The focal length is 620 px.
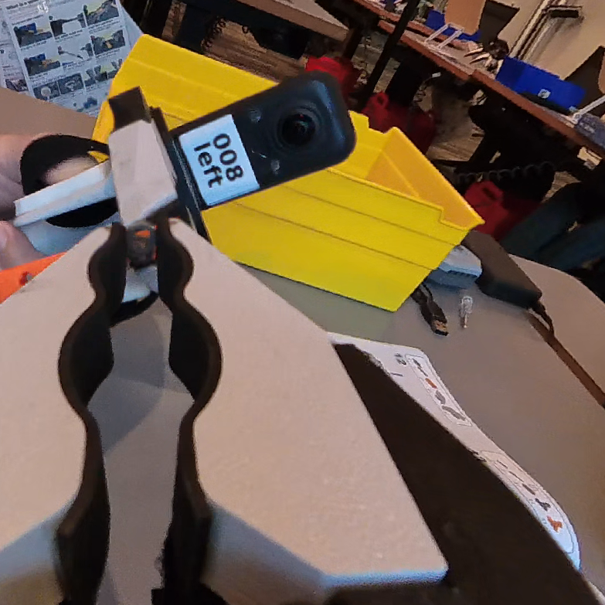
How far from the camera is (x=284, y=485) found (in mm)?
76

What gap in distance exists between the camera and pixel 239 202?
465 millimetres

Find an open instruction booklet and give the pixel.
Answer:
(452, 413)

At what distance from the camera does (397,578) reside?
70 mm

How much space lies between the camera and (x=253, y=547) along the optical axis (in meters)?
0.069

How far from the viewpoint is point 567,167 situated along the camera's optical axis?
100.89 inches

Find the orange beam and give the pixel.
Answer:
(18, 273)

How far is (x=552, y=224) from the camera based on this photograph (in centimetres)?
276.8

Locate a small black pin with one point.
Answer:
(141, 245)

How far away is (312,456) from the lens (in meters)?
0.081

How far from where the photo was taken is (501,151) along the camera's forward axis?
11.027ft

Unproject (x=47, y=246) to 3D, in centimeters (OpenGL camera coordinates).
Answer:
(-11.5, 2.5, -25.7)

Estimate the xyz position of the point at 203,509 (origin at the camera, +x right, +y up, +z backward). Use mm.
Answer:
(-12, -24, -71)
